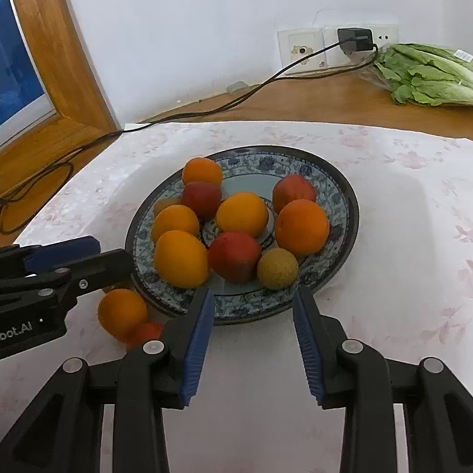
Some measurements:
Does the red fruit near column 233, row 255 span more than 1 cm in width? Yes
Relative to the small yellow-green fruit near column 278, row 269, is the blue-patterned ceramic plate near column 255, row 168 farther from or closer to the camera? Farther
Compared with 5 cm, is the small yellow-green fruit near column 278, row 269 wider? No
